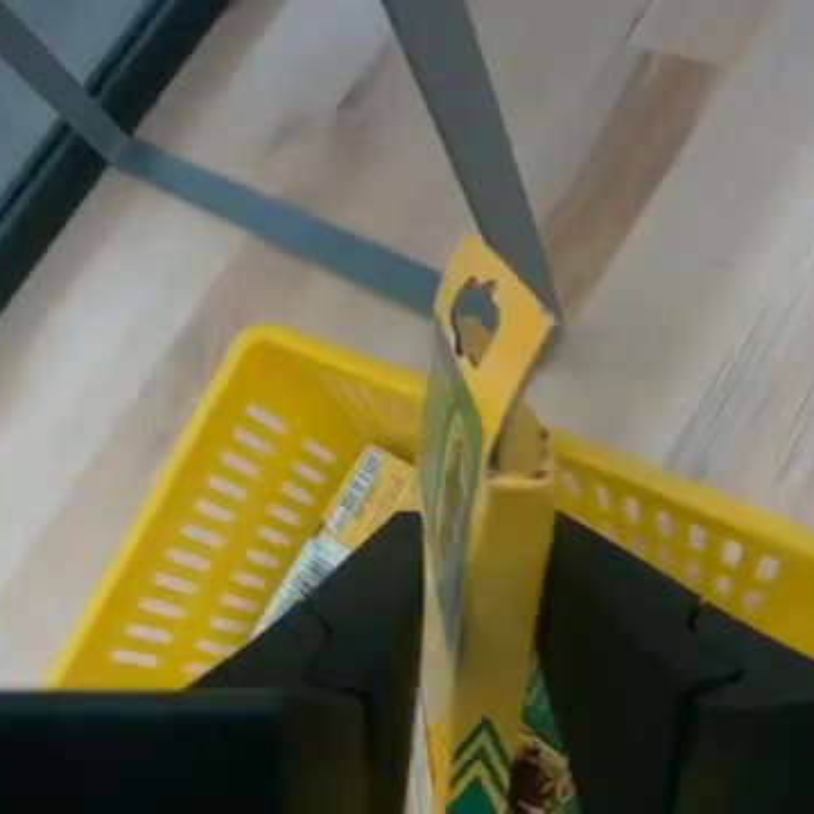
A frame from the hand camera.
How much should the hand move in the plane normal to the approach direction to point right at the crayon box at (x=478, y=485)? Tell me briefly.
I'd say 3 mm left and 22 mm up.
